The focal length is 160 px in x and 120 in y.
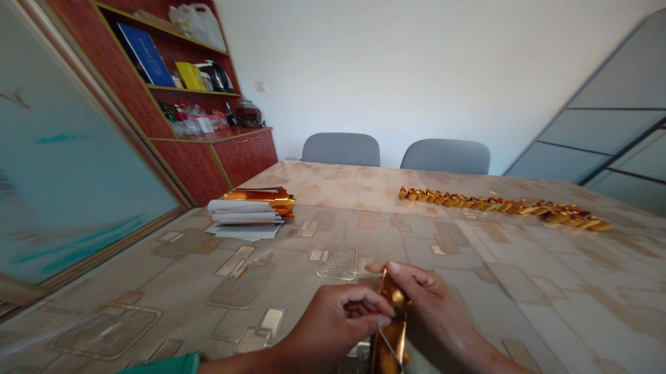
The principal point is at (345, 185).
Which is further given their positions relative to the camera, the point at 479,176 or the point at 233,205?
the point at 479,176

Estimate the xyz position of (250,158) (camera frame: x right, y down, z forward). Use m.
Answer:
(-0.834, -0.309, 1.434)

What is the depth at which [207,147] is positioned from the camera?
3.442 feet

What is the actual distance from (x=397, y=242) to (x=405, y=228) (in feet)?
0.192

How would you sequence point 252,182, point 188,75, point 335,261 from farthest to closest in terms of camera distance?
point 188,75 → point 252,182 → point 335,261

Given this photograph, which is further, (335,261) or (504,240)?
(504,240)

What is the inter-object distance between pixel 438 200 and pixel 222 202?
561 mm

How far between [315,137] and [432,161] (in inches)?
23.31

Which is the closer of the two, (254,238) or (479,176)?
(254,238)

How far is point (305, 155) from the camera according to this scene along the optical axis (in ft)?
2.750

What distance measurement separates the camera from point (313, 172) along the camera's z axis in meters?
0.685

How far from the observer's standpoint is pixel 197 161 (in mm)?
1109

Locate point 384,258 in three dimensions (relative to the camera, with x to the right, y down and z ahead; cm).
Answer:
(7.3, 18.6, 31.1)

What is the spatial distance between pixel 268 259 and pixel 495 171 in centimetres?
208.2

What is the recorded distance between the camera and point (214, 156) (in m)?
1.090

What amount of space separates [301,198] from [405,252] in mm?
325

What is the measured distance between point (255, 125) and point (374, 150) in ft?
4.275

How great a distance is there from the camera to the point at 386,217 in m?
0.427

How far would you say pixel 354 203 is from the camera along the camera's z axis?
0.478 m

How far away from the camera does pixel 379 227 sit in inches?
15.36

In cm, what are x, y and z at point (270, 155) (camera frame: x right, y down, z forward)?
(-78.7, -39.9, 170.5)

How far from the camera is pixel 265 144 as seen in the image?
161.3 cm

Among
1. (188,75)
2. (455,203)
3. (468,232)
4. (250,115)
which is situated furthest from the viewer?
(250,115)
